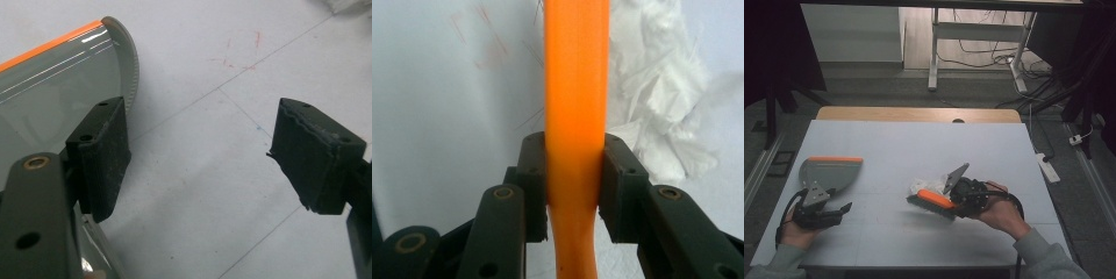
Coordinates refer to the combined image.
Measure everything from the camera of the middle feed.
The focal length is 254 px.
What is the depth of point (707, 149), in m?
0.18
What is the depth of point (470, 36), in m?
0.18
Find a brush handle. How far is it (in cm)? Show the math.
Pixel: (576, 87)
Endpoints: (545, 139), (604, 139)
Size in the image = 604 - 545 = 59 px
True size ≈ 2.1 cm
Distance from the camera = focal length · true size / size in the image = 254 · 2.1 / 59 = 9.0 cm
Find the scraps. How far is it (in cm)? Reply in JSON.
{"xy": [657, 109], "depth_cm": 18.1}
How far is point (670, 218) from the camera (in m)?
0.06
